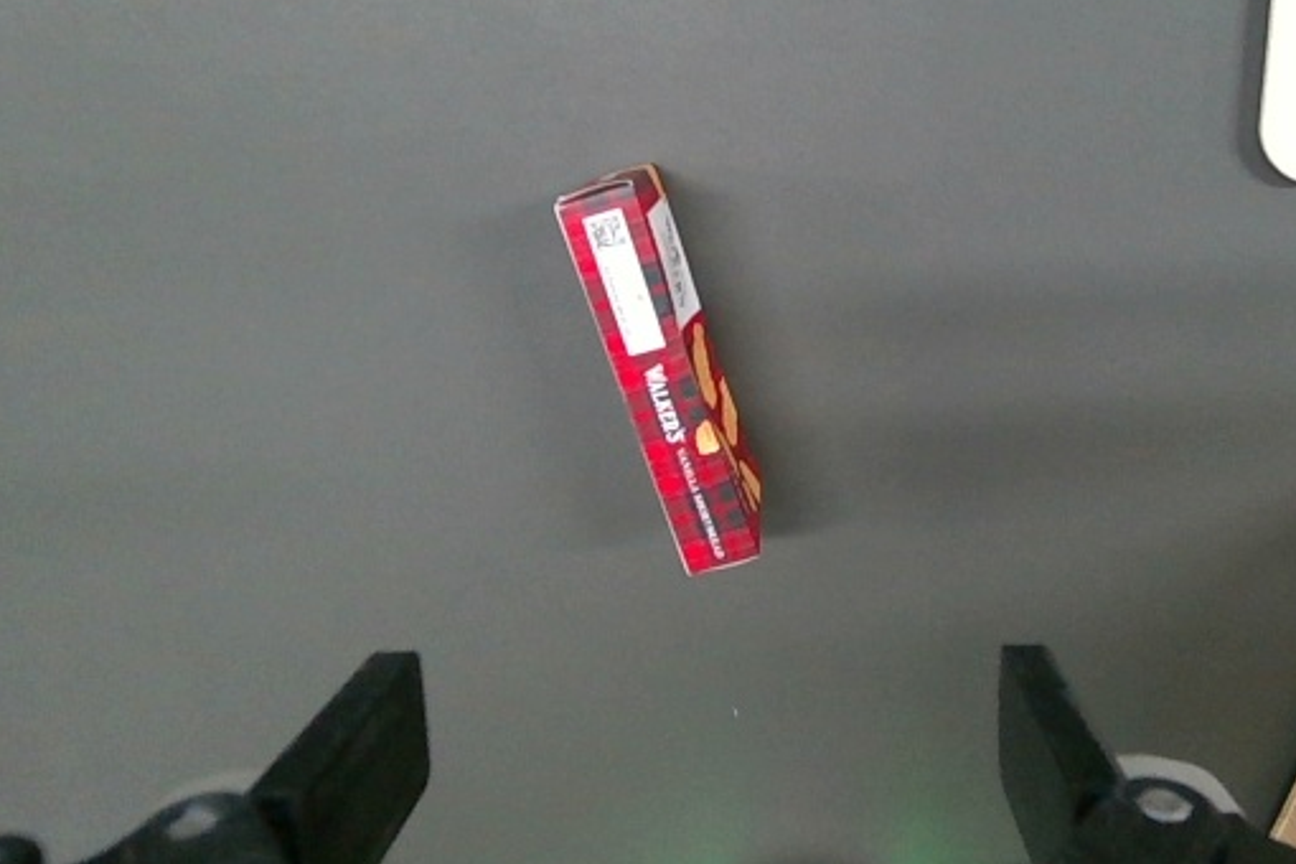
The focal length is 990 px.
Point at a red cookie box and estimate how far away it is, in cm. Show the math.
Location: (664, 367)
Endpoints: (604, 182), (732, 565)
Span in pixels = sqrt((732 - 604)^2 + (565 - 182)^2) = 404 px
True span: about 21.7 cm
Distance = focal length * true span / span in pixels = 990 * 21.7 / 404 = 53.2 cm
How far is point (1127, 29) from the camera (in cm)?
54.7
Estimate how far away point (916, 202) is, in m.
0.576
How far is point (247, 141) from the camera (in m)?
0.576
